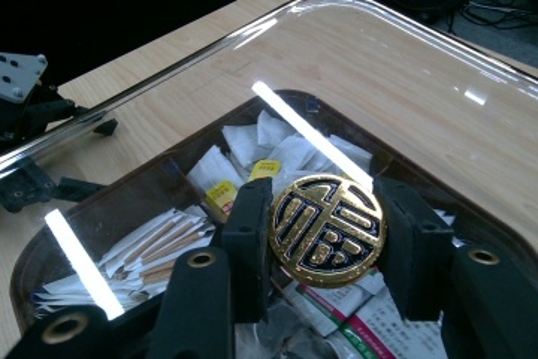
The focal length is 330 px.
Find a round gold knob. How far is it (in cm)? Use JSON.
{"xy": [328, 229], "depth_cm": 9.0}
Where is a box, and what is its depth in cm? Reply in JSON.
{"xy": [29, 262], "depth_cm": 21.3}
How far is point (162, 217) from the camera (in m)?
0.254
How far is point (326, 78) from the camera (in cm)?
39.5
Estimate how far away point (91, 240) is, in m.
0.240
